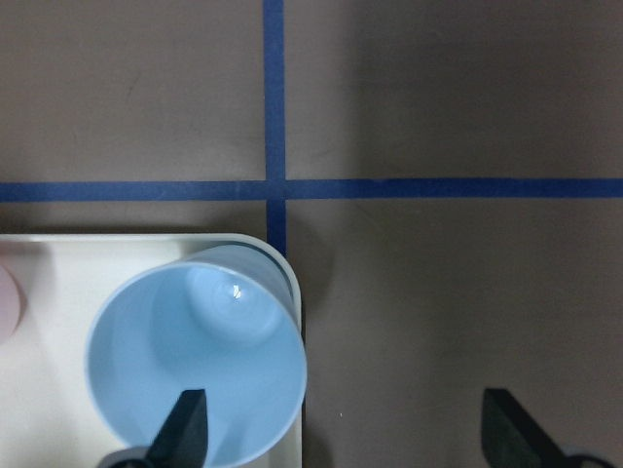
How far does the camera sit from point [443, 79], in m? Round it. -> About 0.22 metres
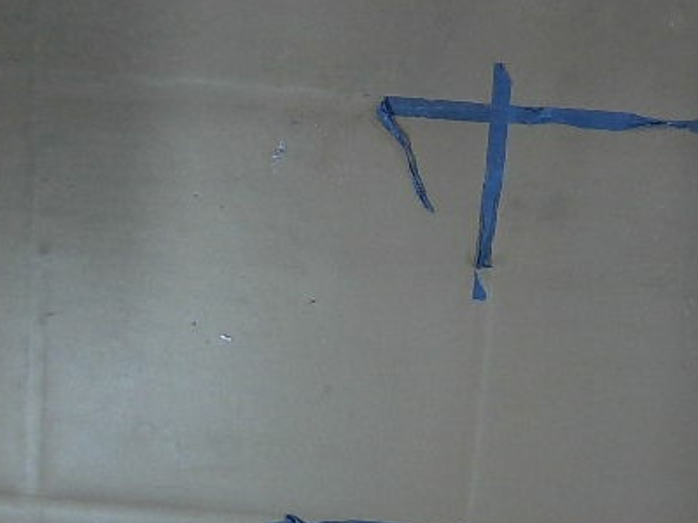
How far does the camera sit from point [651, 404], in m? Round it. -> About 0.45 metres
